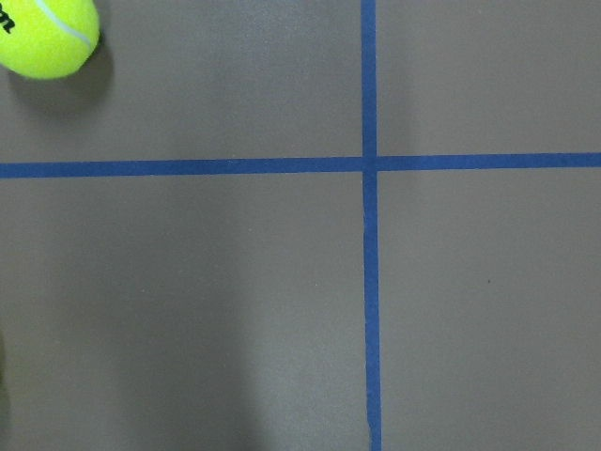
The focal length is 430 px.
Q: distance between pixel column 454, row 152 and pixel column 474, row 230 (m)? Measured in 3D, the distance from pixel column 454, row 152 to pixel column 474, row 230 is 0.06 m.
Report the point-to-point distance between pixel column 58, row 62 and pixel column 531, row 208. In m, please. Taking depth into account, pixel column 58, row 62 and pixel column 531, row 208 are 0.32 m apart.
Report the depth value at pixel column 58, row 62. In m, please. Seen from the camera, pixel column 58, row 62 lies at a depth of 0.25 m.
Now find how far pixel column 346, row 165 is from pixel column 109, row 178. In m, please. The Euclidean distance from pixel column 109, row 178 to pixel column 346, row 165 measures 0.16 m.
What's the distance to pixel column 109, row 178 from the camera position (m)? Pixel column 109, row 178 is at a depth of 0.29 m.
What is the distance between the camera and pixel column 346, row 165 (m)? The z-distance from the camera to pixel column 346, row 165 is 0.30 m.
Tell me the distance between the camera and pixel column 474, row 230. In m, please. Pixel column 474, row 230 lies at roughly 0.31 m from the camera.
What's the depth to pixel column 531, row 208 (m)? The photo places pixel column 531, row 208 at a depth of 0.31 m.
